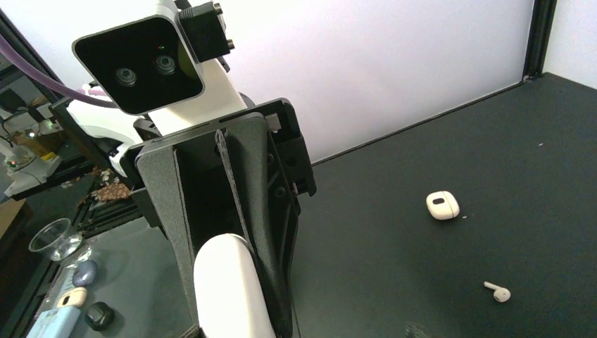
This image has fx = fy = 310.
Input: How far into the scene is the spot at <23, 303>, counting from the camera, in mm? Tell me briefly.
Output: Relative to the camera, the spot at <23, 303> sits at a depth of 660 mm.
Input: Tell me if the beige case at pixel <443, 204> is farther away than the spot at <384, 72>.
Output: no
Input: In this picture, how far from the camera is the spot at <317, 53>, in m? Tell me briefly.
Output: In camera coordinates, the spot at <317, 53> has a depth of 0.633 m.
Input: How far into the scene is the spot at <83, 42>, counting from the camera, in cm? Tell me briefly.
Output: The z-distance from the camera to the spot at <83, 42> is 11.6 cm.
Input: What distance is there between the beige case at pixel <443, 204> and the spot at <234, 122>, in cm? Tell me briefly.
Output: Straight-line distance, the beige case at pixel <443, 204> to the spot at <234, 122>: 45.3 cm.
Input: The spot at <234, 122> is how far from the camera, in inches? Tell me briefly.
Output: The spot at <234, 122> has a depth from the camera of 5.9 in.
